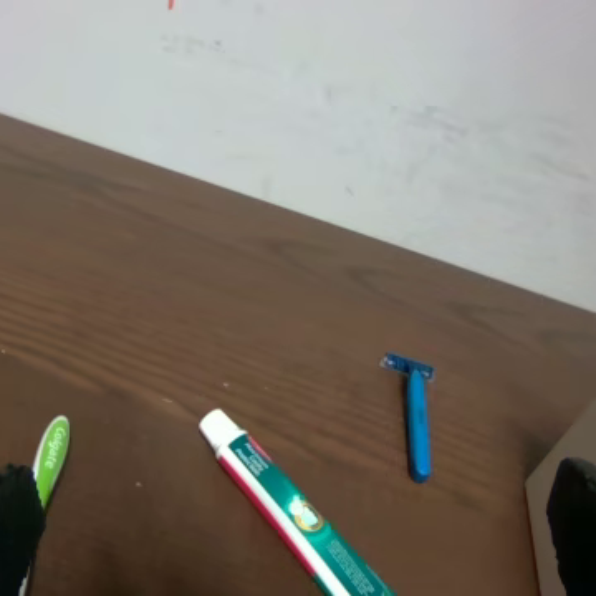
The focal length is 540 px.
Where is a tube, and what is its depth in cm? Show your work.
Position in the image: (331, 562)
Edges: (274, 527), (305, 499)
Apparent size = sqrt((305 - 274)^2 + (527 - 499)^2) = 42 px
Actual size ≈ 2.0 cm
Depth = focal length * actual size / apparent size = 540 * 2.0 / 42 = 25.7 cm
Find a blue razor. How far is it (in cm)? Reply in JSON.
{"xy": [419, 371], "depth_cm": 40.5}
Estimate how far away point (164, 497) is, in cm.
27.1
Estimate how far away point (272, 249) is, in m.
0.527
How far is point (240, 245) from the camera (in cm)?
51.2
